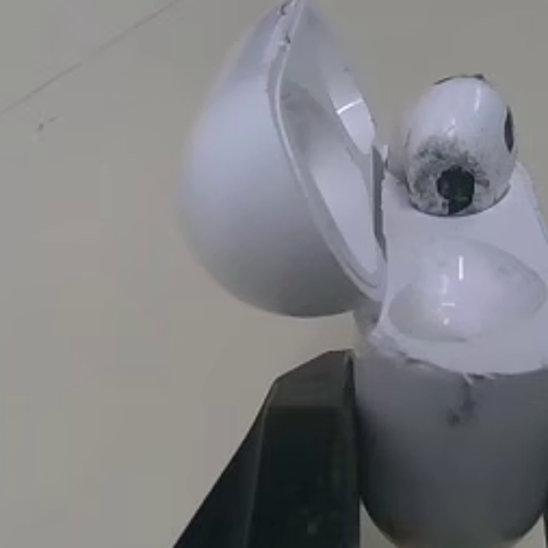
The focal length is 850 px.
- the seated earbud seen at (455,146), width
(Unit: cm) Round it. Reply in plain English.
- 1 centimetre or so.
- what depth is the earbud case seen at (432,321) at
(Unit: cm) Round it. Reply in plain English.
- The camera is 7 centimetres from the earbud case seen at (432,321).
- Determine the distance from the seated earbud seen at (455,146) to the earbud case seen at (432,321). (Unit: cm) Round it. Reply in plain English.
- It comes to 2 centimetres.
